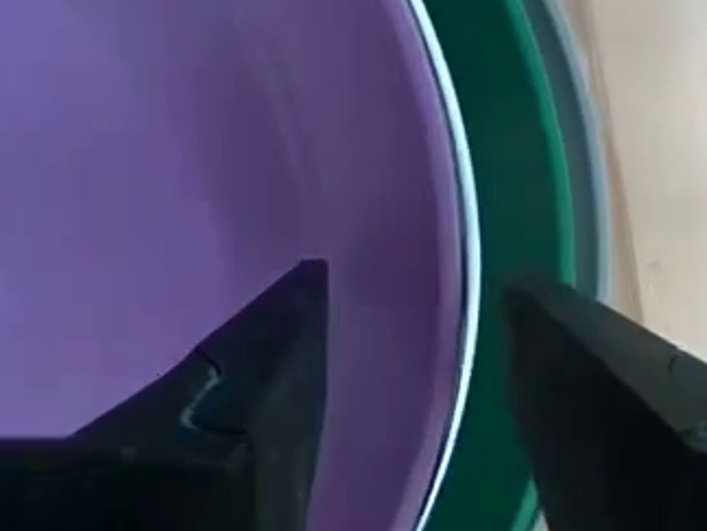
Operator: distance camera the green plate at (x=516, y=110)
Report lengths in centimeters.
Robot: Measured from the camera, the green plate at (x=516, y=110) is 11.4 cm away.
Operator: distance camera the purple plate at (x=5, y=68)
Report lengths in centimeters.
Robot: Measured from the camera, the purple plate at (x=5, y=68) is 13.0 cm away.
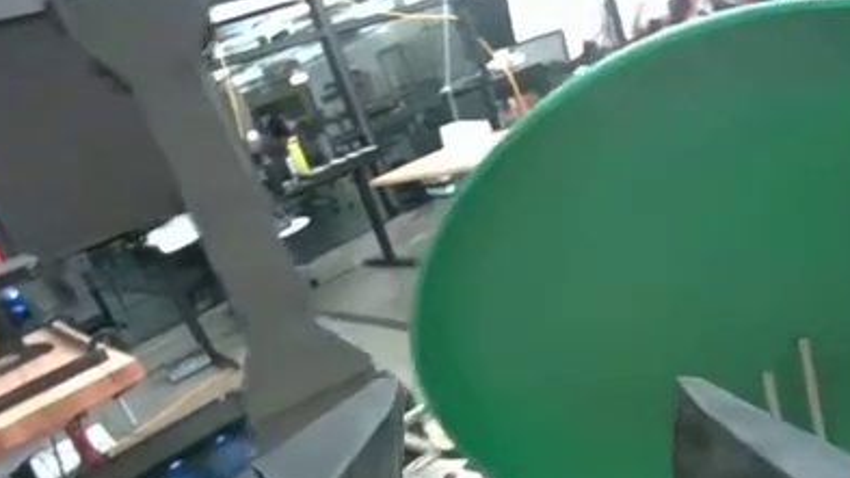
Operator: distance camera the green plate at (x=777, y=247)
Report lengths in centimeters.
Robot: Measured from the camera, the green plate at (x=777, y=247) is 25.2 cm away.
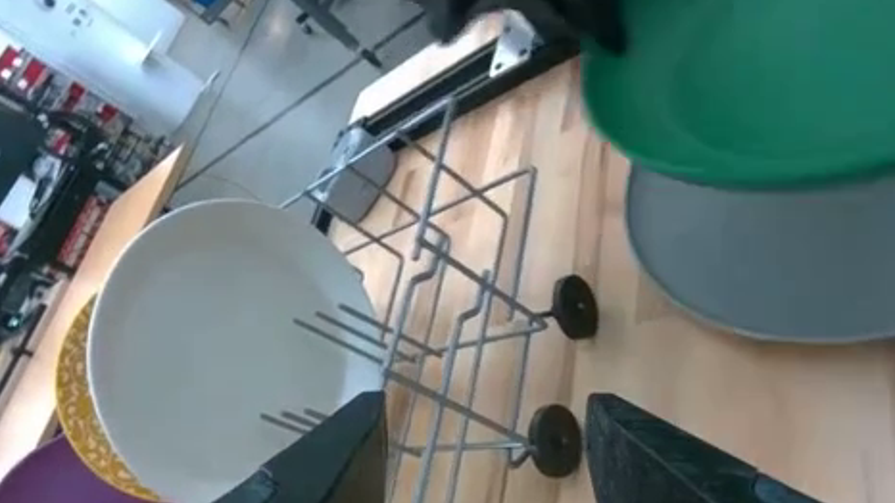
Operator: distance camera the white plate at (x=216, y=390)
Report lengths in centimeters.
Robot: Measured from the camera, the white plate is 43.3 cm away.
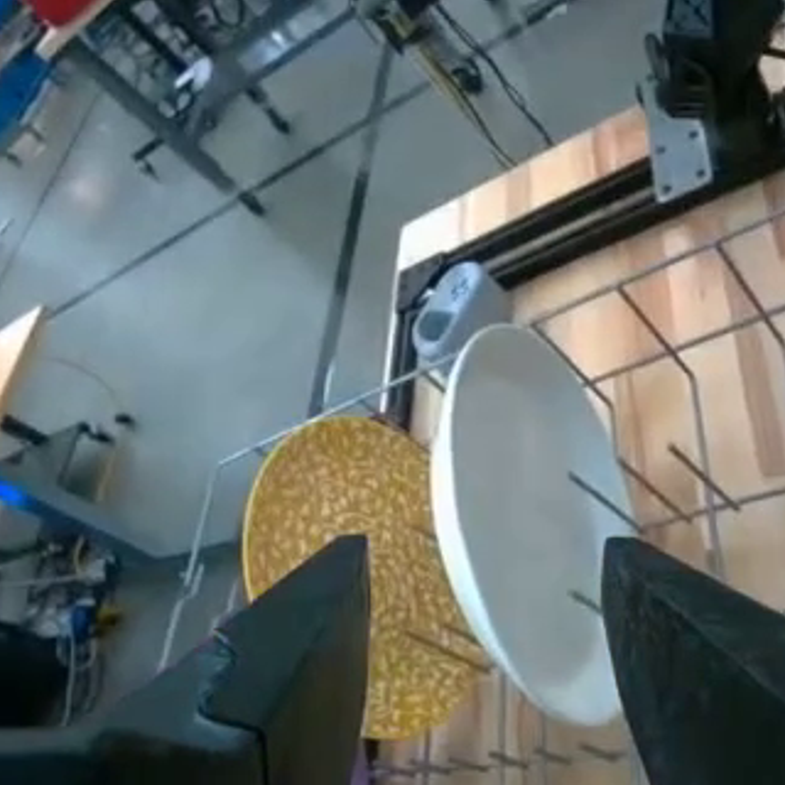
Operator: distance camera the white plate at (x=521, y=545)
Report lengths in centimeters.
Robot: Measured from the camera, the white plate at (x=521, y=545) is 43.2 cm away.
